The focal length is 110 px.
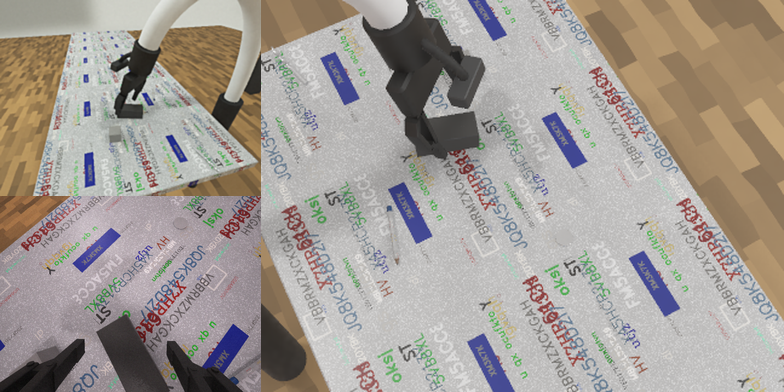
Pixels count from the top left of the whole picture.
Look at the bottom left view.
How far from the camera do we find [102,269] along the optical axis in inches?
7.60

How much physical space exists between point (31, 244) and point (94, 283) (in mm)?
142

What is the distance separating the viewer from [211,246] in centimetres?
19.6

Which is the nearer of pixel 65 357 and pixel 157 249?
pixel 65 357

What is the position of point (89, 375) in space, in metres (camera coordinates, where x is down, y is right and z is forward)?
(0.114, -0.058, 0.159)

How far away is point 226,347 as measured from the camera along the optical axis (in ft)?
0.529

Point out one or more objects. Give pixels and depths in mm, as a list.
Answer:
- pencil (246,371): 148 mm
- block (131,357): 127 mm
- coin (180,223): 205 mm

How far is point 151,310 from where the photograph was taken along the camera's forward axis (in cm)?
17.6

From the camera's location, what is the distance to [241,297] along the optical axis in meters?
0.175

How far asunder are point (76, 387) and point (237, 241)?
34.2 cm

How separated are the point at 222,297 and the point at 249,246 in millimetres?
106

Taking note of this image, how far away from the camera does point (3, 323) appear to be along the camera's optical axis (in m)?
0.179

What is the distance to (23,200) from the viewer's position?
1142 millimetres

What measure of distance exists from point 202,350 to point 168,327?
0.181ft

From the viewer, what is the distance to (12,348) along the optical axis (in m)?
0.170

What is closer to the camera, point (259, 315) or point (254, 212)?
point (259, 315)

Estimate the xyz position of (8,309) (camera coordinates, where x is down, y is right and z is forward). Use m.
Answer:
(0.025, -0.197, 0.183)

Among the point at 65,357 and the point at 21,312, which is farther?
the point at 21,312
